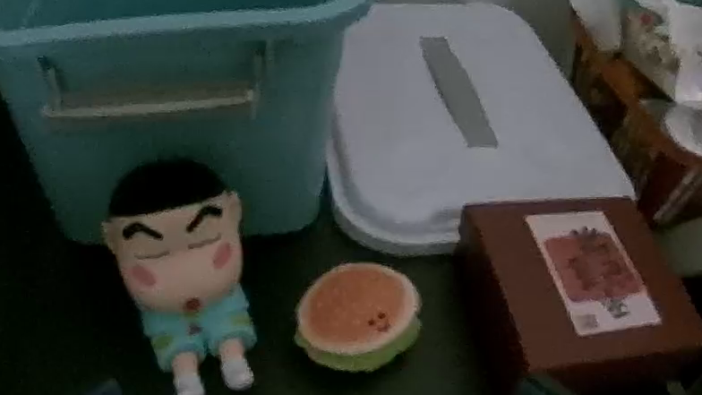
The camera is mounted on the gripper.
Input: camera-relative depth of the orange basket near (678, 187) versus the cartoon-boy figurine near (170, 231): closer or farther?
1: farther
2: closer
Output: 1
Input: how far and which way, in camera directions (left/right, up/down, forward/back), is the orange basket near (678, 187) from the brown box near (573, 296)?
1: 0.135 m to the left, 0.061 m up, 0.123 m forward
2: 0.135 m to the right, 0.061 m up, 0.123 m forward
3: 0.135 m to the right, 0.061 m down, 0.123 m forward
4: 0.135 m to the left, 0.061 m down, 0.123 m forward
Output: 2
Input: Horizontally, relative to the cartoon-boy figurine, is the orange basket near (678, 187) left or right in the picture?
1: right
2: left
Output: 1
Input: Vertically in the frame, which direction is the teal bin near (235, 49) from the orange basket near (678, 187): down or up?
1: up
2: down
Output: 1
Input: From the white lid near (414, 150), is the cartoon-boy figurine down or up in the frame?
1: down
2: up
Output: 1
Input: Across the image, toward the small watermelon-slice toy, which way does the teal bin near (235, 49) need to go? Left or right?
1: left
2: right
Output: 2
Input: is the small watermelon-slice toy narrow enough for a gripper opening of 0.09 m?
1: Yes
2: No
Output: 1
